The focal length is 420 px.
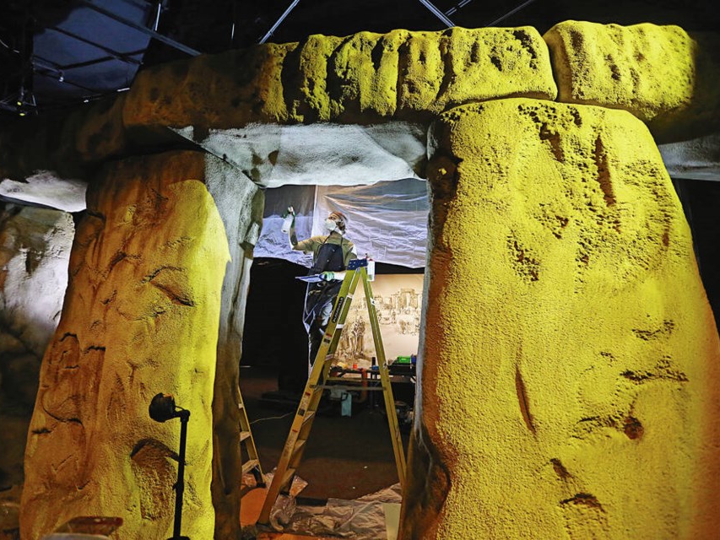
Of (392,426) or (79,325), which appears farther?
(392,426)

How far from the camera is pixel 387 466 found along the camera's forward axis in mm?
3671

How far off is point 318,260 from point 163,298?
212 centimetres

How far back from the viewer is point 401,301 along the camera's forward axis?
5.38 metres

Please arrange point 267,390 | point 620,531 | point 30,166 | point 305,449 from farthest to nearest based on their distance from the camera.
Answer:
1. point 267,390
2. point 305,449
3. point 30,166
4. point 620,531

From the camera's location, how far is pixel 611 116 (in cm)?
146

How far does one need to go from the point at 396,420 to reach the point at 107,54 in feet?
12.3

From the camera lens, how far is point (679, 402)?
1.28 m

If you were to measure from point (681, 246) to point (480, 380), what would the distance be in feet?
2.64

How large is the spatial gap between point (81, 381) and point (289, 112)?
148cm

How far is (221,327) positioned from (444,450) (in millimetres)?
1229

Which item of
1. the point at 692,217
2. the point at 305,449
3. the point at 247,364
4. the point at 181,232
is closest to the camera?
the point at 181,232

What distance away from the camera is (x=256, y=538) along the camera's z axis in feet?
8.13

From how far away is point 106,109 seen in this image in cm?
203

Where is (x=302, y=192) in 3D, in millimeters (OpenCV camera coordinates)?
(-619, -831, 4552)

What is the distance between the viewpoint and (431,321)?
55.7 inches

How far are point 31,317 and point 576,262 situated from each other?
3125 mm

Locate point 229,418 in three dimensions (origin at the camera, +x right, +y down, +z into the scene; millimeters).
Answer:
(-651, 741, 2098)

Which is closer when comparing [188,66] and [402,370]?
[188,66]

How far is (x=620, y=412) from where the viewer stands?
1.27m

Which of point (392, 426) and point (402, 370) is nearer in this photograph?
point (392, 426)

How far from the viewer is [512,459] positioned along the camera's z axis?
1.23 metres

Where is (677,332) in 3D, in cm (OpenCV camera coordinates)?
(99, 19, 133)
